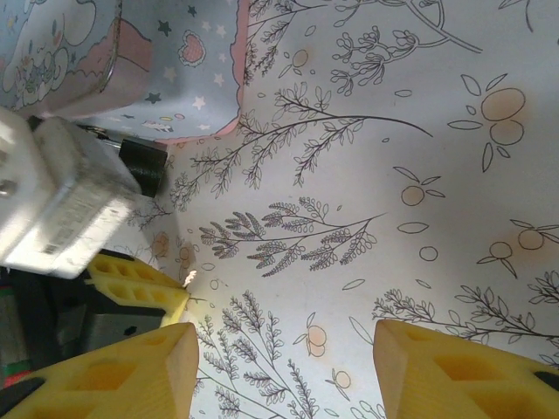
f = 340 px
To line the hand up with the tin at pixel x=175, y=52, how far left or right, and how far up or down?
Answer:
left 4.9 cm / up 7.1 cm
To line the hand up with the padlock at pixel x=144, y=166, how far left or right, and how far up or down?
Answer:
left 8.7 cm / up 0.6 cm
How far is the tin at pixel x=175, y=52 beyond where the jaws currently end, along the gripper axis?
Answer:
10.0 cm
